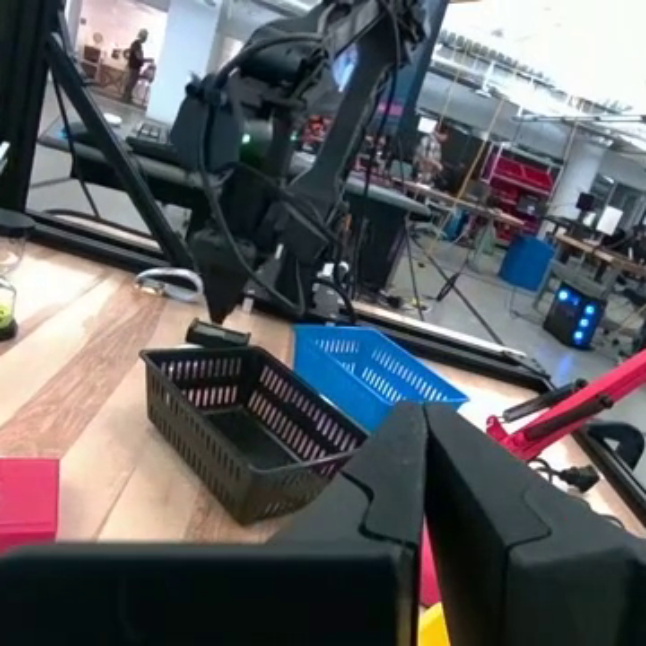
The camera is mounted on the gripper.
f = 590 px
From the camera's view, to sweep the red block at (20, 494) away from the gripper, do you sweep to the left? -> yes
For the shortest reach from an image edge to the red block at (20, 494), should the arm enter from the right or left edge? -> left
